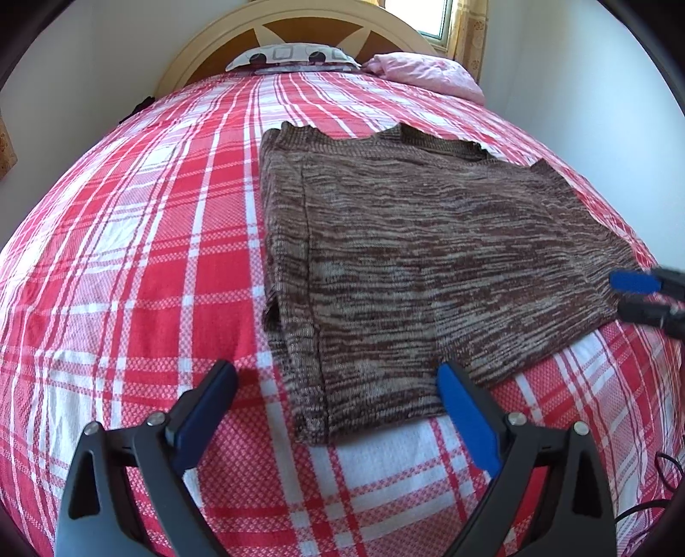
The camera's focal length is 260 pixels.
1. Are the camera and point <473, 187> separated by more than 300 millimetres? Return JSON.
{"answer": false}
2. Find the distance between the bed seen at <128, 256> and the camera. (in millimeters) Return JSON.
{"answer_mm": 147}
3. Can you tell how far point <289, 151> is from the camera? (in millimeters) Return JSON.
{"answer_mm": 193}
